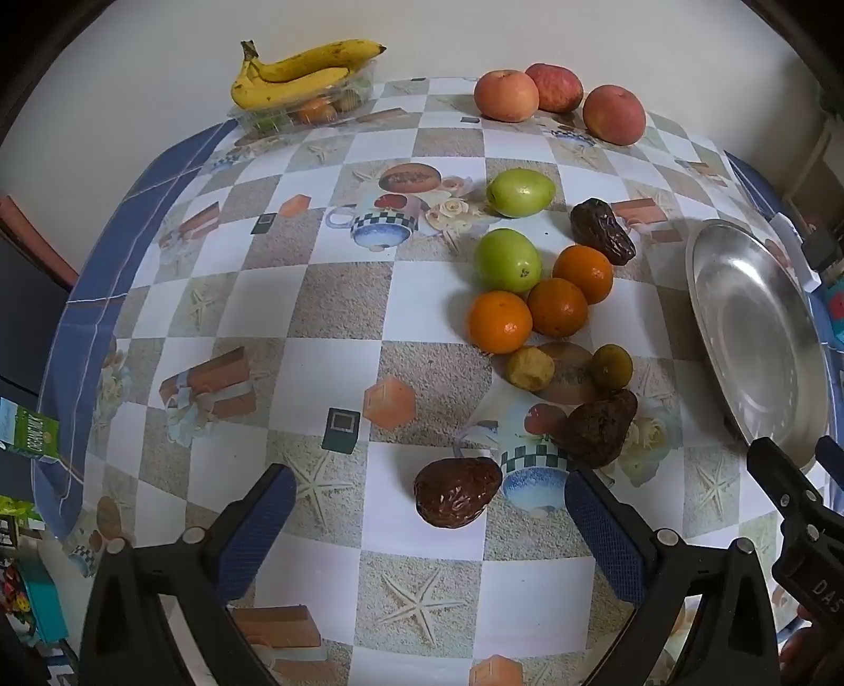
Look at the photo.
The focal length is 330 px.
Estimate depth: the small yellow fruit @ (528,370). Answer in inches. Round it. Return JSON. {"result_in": 6}
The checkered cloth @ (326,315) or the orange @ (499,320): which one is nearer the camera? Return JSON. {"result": "orange"}
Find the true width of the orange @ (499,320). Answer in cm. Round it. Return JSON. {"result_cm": 3}
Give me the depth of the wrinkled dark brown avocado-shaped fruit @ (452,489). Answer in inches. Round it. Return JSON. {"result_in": 5}
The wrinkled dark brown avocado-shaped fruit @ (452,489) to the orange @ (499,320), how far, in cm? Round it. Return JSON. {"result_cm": 9}
